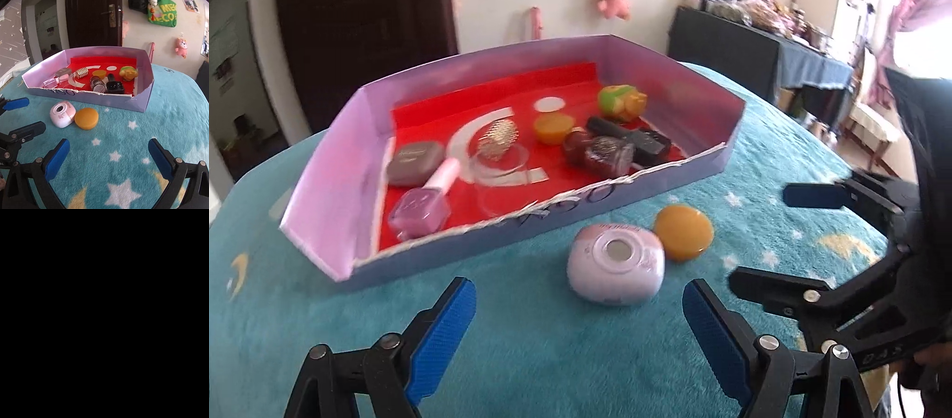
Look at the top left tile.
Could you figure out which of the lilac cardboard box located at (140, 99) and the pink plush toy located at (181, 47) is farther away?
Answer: pink plush toy
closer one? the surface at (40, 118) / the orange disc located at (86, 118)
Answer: orange disc located at (86, 118)
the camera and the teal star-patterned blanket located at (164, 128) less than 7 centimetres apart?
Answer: nope
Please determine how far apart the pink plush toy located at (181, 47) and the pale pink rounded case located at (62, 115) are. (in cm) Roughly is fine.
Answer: 128
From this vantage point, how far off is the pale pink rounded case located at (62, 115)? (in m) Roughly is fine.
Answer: 0.14
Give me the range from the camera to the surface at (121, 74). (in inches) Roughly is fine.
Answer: 9
